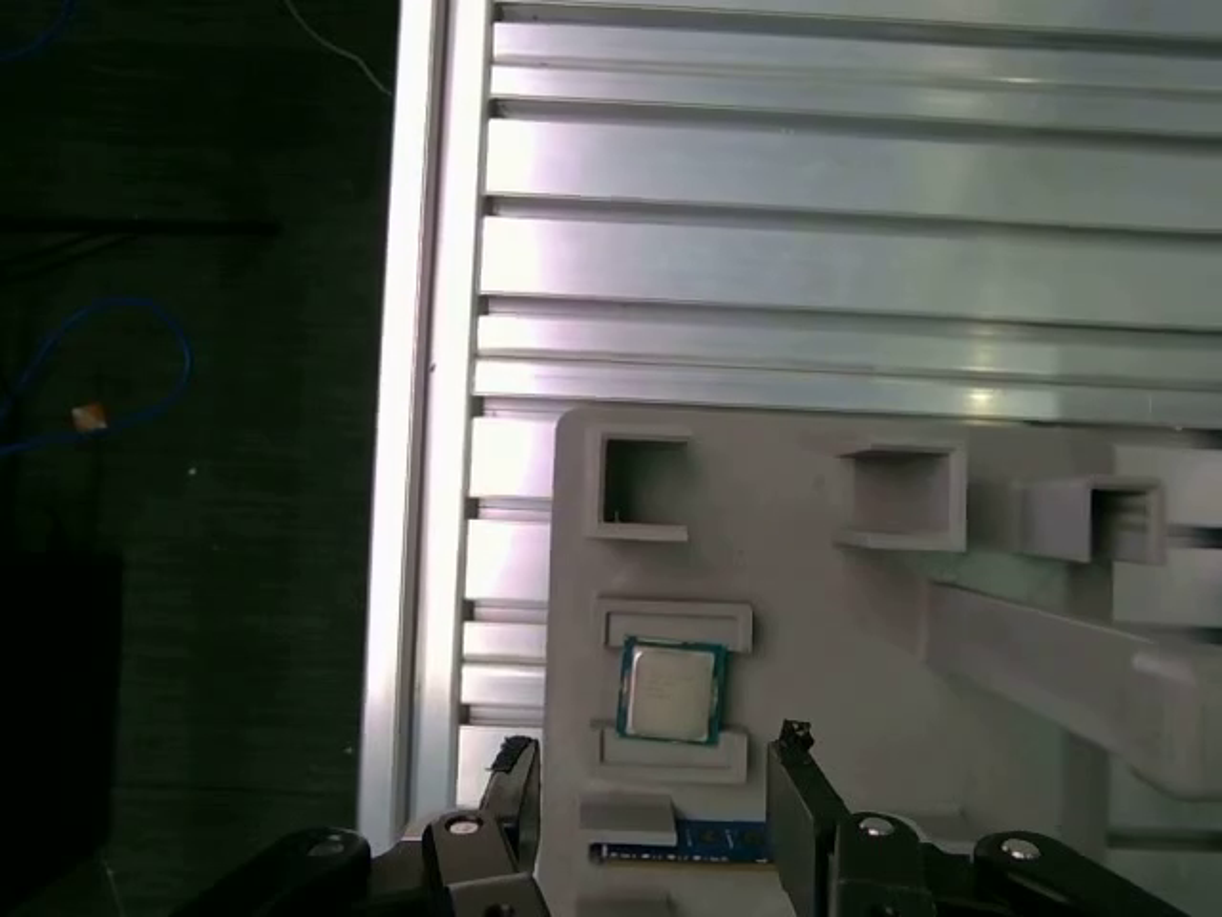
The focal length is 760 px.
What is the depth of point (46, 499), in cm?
114.8
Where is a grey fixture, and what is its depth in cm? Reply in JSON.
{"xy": [860, 629], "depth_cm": 28.9}
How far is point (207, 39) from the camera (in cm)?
117.2
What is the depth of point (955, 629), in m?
0.27
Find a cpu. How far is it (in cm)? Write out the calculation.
Position in the image: (671, 692)
Edge pixels: (620, 686), (723, 696)
Size in the image = √((723 − 620)² + (696 − 686)²) = 103 px
Actual size ≈ 3.8 cm
Distance = focal length × actual size ÷ size in the image = 760 × 3.8 ÷ 103 = 28.0 cm
